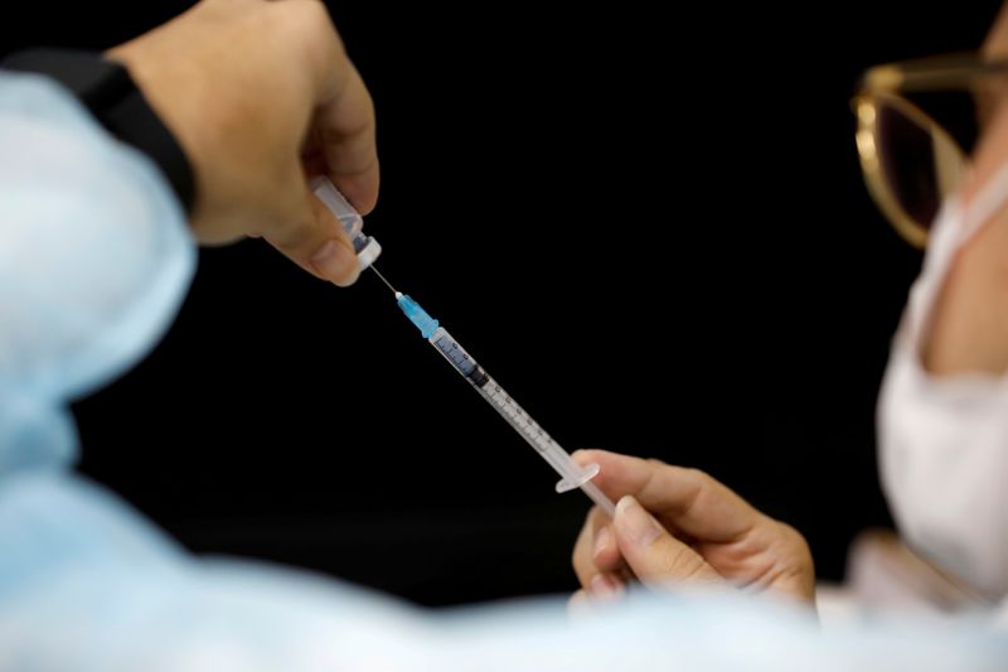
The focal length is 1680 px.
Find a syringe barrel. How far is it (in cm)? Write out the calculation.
Pixel: (507, 406)
Edges: (434, 333), (581, 480)
Size in the image = √((581 - 434)² + (480 - 333)²) = 208 px
Actual size ≈ 6.7 cm
Depth = focal length · actual size / size in the image = 1680 · 6.7 / 208 = 54.1 cm
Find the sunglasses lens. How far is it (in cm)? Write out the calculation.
Pixel: (916, 163)
Edges: (899, 100), (925, 238)
Size in the image = √((925 - 899)² + (238 - 100)²) = 140 px
Actual size ≈ 5.4 cm
Depth = focal length · actual size / size in the image = 1680 · 5.4 / 140 = 64.8 cm
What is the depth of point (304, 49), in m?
0.455
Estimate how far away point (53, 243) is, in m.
0.367
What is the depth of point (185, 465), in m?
0.865
